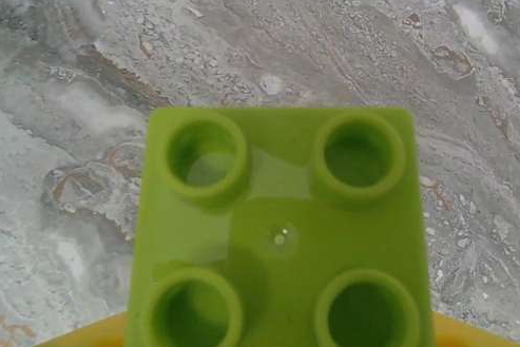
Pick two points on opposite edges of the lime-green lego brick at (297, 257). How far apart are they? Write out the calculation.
Real size ≈ 3.4 cm
Edges: (134, 257), (426, 257)
Size in the image = 426 - 134 = 292 px
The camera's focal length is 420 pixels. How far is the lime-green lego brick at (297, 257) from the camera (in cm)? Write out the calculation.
Distance = focal length * real size / size in the image = 420 * 3.4 / 292 = 4.9 cm
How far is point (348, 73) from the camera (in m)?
0.20
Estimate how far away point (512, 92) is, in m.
0.21
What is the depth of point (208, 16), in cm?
20.5
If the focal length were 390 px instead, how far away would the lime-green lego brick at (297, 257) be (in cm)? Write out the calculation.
Distance = focal length * real size / size in the image = 390 * 3.4 / 292 = 4.5 cm
